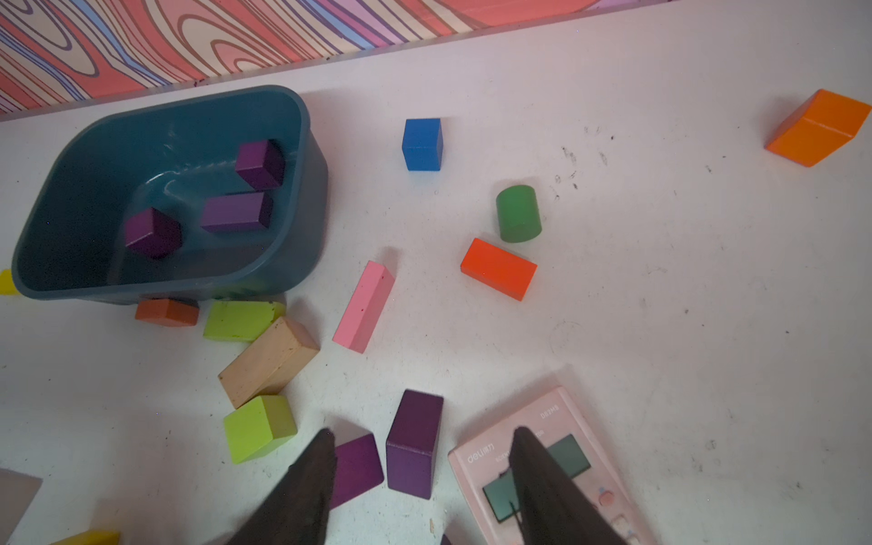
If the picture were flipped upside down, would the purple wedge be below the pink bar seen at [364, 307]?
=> no
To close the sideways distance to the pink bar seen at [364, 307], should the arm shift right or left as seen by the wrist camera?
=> left
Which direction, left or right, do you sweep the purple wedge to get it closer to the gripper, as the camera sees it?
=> right
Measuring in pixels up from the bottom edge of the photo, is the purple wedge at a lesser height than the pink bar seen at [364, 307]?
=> yes
